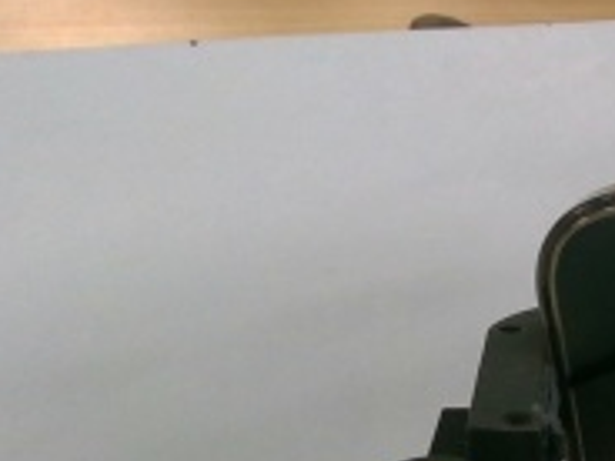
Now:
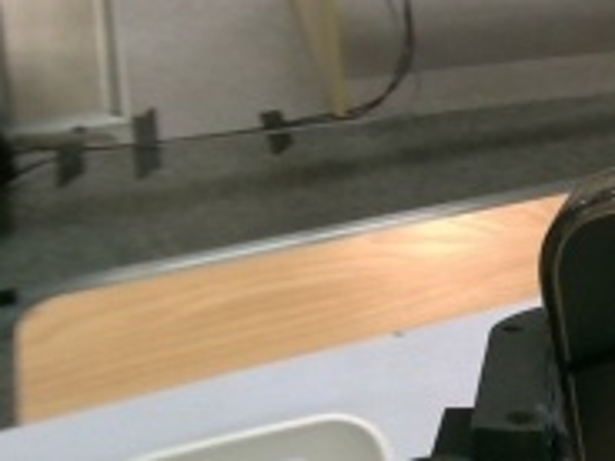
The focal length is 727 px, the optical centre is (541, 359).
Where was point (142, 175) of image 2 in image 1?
out of view
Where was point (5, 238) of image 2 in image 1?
out of view
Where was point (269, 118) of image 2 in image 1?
out of view
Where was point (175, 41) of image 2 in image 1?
out of view
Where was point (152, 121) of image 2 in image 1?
out of view
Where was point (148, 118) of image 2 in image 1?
out of view
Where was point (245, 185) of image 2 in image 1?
out of view
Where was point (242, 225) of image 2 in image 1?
out of view
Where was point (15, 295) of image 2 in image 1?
out of view
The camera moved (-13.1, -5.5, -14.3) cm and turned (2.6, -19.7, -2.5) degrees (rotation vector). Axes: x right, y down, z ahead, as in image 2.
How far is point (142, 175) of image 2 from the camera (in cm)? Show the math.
Same point in image 1: out of view, so can't triangulate
Depth by eye ≈ 145.4 cm
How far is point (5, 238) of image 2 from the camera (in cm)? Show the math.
Same point in image 1: out of view, so can't triangulate
Depth by eye ≈ 131.4 cm
